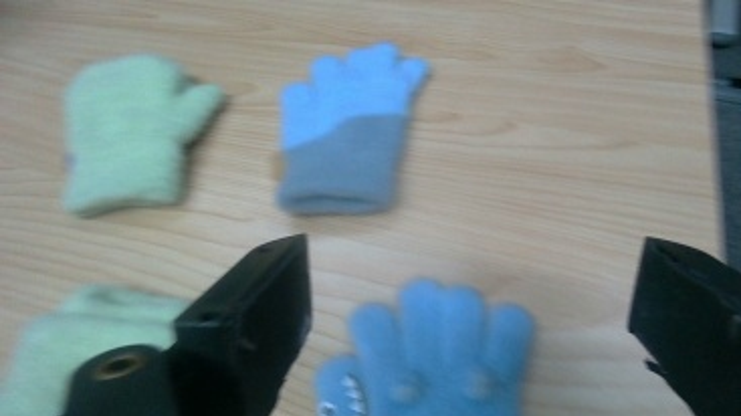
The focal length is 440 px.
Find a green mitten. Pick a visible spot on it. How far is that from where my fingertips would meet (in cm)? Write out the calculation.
Where the fingertips would meet: pixel (462, 267), depth ≈ 11.2 cm
Green mitten: pixel (138, 112), depth ≈ 24.5 cm
Forward = object depth - fingertip depth = 24.5 - 11.2 = 13.3 cm
Right of the fingertips ≈ -17.1 cm
Down from the fingertips ≈ -7.9 cm
Total distance = √(forward² + right² + down²) = √(13.3² + (-17.1)² + (-7.9)²) = 23.1 cm
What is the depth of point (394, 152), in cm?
22.8
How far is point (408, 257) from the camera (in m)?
0.209
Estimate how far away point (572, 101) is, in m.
0.257
